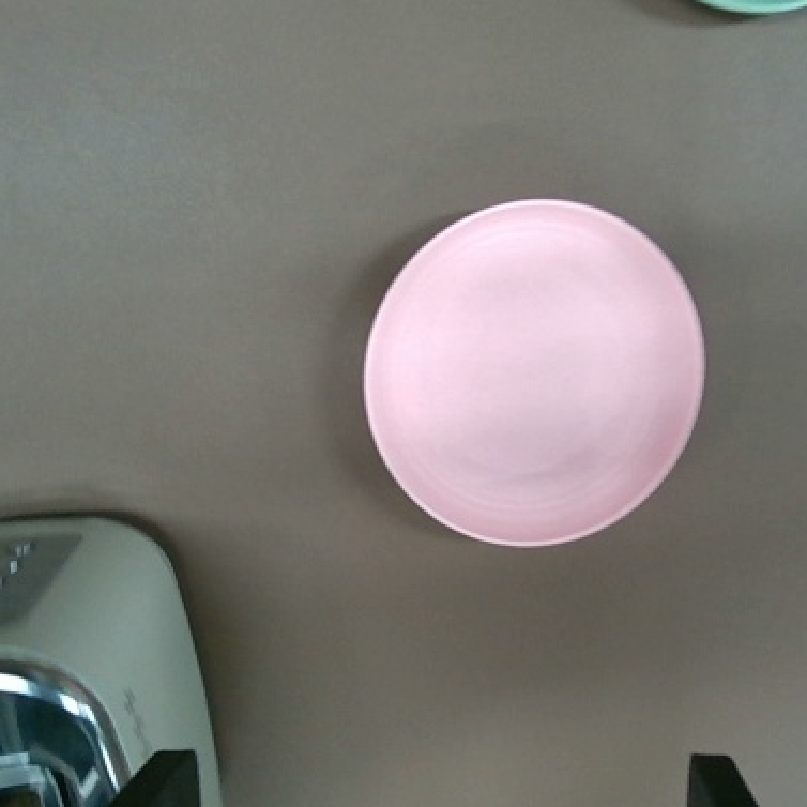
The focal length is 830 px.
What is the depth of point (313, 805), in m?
0.559
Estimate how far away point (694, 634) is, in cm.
57.9
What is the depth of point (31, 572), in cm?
38.3
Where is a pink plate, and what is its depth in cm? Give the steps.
Position in the image: (534, 358)
Edges: (410, 496), (659, 248)
Size in pixels = √((659 − 410)² + (496 − 248)²) = 351 px
Real size ≈ 20.0 cm
Distance = focal length × real size ÷ size in pixels = 830 × 20.0 ÷ 351 = 47.3 cm
